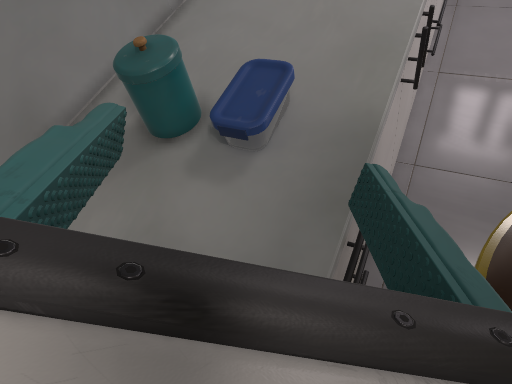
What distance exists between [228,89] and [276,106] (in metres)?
0.092

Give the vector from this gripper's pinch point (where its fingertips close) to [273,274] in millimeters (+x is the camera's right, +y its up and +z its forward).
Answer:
(9, -31, -109)

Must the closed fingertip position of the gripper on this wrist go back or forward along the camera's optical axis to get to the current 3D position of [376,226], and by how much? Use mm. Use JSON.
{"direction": "back", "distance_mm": 25}

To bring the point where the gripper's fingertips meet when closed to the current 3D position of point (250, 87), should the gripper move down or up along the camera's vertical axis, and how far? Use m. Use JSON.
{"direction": "up", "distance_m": 0.157}

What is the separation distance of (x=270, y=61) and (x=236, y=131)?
163mm

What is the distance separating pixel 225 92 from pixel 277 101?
0.301ft

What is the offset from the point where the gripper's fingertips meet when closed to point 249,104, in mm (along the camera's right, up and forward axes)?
(-5, 123, 440)

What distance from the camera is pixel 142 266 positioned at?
0.226ft

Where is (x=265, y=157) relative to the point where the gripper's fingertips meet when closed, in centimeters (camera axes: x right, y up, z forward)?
(2.1, 4.0, 45.2)

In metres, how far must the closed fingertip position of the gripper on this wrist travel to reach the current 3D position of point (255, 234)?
0.373

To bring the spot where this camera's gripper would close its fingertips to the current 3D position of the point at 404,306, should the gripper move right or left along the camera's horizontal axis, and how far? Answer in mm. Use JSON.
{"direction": "right", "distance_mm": 34}

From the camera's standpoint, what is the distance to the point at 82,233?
73mm

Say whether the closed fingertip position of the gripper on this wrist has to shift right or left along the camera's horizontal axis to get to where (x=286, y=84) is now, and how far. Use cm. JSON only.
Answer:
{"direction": "right", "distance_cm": 5.4}

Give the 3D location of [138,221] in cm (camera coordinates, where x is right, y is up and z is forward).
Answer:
(-17.9, -4.5, 60.2)

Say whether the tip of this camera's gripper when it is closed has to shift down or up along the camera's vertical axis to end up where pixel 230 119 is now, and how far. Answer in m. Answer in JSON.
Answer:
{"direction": "up", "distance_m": 0.097}

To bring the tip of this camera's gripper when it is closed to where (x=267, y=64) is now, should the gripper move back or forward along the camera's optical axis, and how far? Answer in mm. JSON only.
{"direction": "forward", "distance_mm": 494}

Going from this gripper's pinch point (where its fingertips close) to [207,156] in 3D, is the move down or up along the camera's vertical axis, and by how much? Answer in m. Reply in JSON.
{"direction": "up", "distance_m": 0.044}

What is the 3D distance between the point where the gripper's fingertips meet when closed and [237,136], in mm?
431

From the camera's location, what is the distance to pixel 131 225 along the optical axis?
60.0 centimetres

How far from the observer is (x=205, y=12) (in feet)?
3.182
